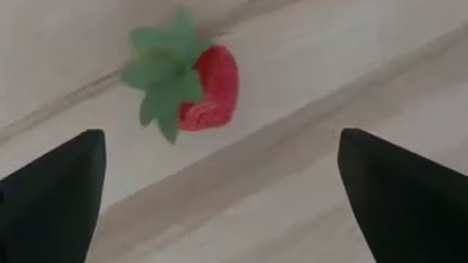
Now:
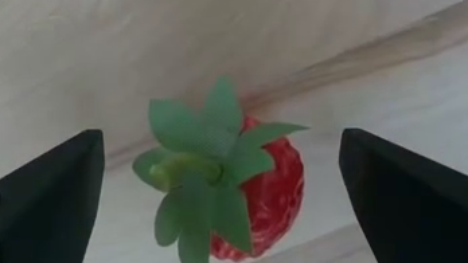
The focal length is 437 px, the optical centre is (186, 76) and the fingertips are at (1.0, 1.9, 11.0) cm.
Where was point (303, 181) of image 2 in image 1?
[237, 75]
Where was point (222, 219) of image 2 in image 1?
[185, 93]
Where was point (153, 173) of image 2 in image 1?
[136, 80]
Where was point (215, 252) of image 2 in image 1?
[182, 122]
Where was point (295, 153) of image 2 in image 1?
[229, 55]
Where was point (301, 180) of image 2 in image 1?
[236, 74]
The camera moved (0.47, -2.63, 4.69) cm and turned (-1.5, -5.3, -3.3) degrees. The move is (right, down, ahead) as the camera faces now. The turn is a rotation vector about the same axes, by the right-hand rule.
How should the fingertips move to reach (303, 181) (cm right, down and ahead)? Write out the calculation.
Same point in image 1: (237, 75)
Lens distortion: small
Without the rotation = (237, 75) rotated by (1.5, 5.3, 3.3) degrees = (279, 68)
Shift in y = 68 − 181 = -113 px
Pixels from centre = 68 − 76 = -8 px
Depth = (focal length × move down − pixels from centre × move ahead) / shift = (437 × (-2.63) − (-8) × 4.69) / (-113) = (-1149.31 − (-37.52)) / (-113) = -1111.79 / (-113) = 9.8 cm
Right of the camera = (x − centre x) × depth / focal length = (303 − 186) × 9.8 / 437 = 2.6 cm
Down from the camera = (y − centre y) × depth / focal length = (181 − 76) × 9.8 / 437 = 2.4 cm
From the fingertips = (right, down, depth) − fingertips = (2.6, 2.4, 9.8) − (1.0, 1.9, 11.0) = (1.6, 0.5, -1.2) cm
Is that point where the fingertips would close? yes
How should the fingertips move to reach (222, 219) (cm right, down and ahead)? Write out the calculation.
Same point in image 1: (185, 93)
Lens distortion: small
Without the rotation = (185, 93) rotated by (1.5, 5.3, 3.3) degrees = (225, 83)
Shift in y = 83 − 219 = -136 px
Pixels from centre = 83 − 76 = 7 px
Depth = (focal length × move down − pixels from centre × move ahead) / shift = (437 × (-2.63) − 7 × 4.69) / (-136) = (-1149.31 − 32.83) / (-136) = -1182.14 / (-136) = 8.7 cm
Right of the camera = (x − centre x) × depth / focal length = (222 − 186) × 8.7 / 437 = 0.7 cm
Down from the camera = (y − centre y) × depth / focal length = (219 − 76) × 8.7 / 437 = 2.8 cm
From the fingertips = (right, down, depth) − fingertips = (0.7, 2.8, 8.7) − (1.0, 1.9, 11.0) = (-0.3, 0.9, -2.3) cm
Is that point where the fingertips would close? yes
